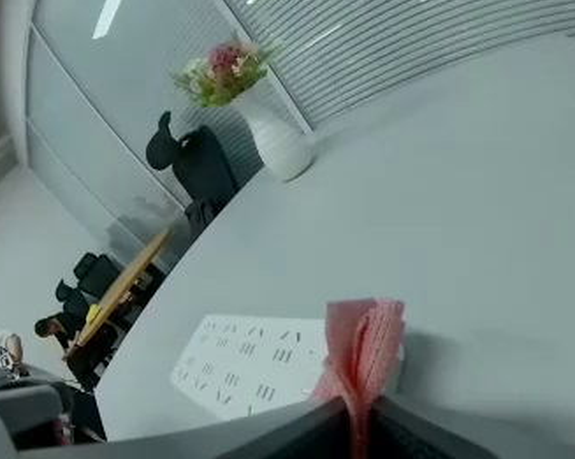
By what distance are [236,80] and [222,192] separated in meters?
0.74

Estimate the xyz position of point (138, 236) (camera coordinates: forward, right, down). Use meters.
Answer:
(2.663, -1.507, 0.039)

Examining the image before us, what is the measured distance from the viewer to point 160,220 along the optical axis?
2.17m

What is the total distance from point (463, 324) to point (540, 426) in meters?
0.07

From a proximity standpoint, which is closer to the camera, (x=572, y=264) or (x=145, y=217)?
(x=572, y=264)

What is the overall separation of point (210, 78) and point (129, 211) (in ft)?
7.36

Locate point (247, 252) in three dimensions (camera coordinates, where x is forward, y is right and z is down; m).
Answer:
(0.449, -0.067, 0.037)

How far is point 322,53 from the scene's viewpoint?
31.95 inches

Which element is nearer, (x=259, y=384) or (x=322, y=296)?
(x=259, y=384)

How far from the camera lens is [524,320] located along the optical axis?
99mm

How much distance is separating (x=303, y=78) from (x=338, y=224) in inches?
30.96

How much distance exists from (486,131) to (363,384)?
1.088ft

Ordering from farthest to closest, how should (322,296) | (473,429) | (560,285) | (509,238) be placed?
(322,296), (509,238), (560,285), (473,429)

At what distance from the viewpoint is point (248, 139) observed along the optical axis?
1224mm

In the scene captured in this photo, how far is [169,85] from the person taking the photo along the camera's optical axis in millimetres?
1213

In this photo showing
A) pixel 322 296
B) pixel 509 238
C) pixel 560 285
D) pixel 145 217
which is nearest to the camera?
pixel 560 285

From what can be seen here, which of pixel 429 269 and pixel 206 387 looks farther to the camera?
pixel 206 387

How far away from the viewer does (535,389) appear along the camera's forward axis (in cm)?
7.2

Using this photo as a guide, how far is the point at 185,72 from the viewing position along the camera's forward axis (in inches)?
19.70

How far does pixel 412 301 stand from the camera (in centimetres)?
16.3

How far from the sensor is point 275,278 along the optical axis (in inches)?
12.46

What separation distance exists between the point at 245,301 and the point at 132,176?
1972 millimetres

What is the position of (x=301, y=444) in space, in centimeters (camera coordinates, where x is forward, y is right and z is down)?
(6.6, 0.1, 6.4)
